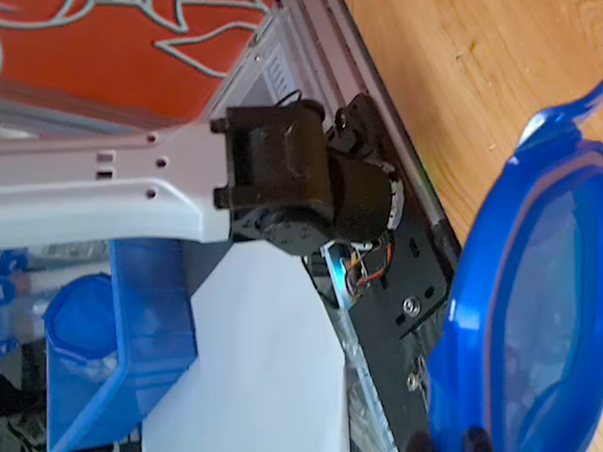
The actual distance between pixel column 52, row 442 and pixel column 179, row 281 is close to 21.3 centimeters.
The camera's distance to pixel column 62, row 104 comes out to 69.0 centimeters.
Along the optical axis, pixel column 179, row 281 lies beyond pixel column 318, row 333 by 21.0 centimeters.
Of pixel column 278, row 93 and pixel column 52, row 442, the camera is farther from pixel column 52, row 442.
Relative to the camera, pixel column 5, row 263 sits at a depth of 78.3 centimeters.
The camera's distance to pixel column 84, row 81 comes out to 69.4 centimeters.
